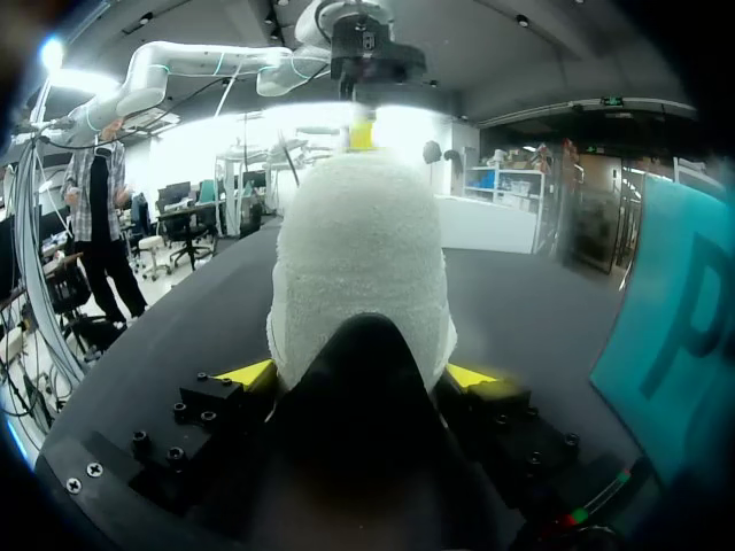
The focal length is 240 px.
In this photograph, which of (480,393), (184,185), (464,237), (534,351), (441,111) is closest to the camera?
(480,393)

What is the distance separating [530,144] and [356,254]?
5236 millimetres

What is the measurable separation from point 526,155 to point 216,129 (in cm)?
519.4

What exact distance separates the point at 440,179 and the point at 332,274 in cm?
519.3

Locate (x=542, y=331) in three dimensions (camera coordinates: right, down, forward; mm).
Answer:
(176, 51, 181)

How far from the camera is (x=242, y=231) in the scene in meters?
2.280

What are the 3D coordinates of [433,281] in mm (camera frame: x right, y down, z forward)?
(25, 1, 79)

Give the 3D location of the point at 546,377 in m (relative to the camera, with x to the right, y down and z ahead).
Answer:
(0.135, 0.071, 0.126)

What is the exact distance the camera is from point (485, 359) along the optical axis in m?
0.153

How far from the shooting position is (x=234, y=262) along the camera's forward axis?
1.133 ft

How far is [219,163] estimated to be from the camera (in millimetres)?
1667

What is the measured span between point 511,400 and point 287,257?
91 millimetres

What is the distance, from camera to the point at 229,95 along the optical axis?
2.942 meters

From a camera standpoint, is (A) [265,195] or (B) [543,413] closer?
(B) [543,413]

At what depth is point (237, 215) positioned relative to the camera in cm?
199.9

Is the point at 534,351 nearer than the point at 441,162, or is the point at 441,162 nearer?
the point at 534,351

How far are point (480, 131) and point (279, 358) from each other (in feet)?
19.653

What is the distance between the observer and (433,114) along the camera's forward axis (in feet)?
13.084

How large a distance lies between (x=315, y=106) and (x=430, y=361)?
15.055ft

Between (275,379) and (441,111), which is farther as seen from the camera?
(441,111)

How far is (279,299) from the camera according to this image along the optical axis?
3.23 inches

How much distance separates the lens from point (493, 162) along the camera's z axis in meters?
3.543

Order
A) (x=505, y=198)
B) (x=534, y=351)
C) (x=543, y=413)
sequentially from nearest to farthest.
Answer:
(x=543, y=413), (x=534, y=351), (x=505, y=198)
